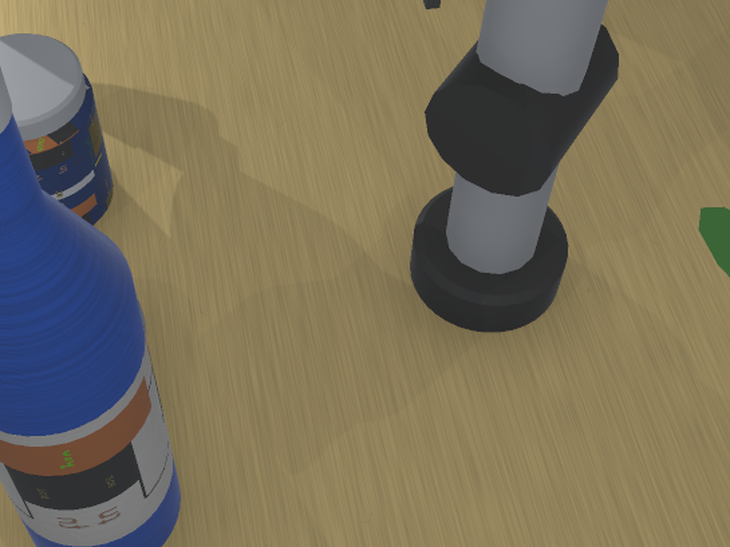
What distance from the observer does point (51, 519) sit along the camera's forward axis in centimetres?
48.5

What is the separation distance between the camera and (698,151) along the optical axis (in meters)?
0.711

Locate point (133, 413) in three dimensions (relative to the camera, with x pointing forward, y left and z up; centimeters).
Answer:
(44.6, 9.1, -5.5)

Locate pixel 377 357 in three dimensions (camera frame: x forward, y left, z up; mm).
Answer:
(617, -7, -46)

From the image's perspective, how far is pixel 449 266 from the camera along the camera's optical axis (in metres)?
0.611

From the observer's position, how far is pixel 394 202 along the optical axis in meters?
0.679

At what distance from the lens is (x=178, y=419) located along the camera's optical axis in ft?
1.941

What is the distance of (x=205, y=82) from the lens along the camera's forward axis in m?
0.729

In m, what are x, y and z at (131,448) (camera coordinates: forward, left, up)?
(0.462, 0.095, -0.072)

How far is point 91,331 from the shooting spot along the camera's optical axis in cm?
39.2

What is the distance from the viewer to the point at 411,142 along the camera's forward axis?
2.318ft

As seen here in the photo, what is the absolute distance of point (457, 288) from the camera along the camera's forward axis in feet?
1.983
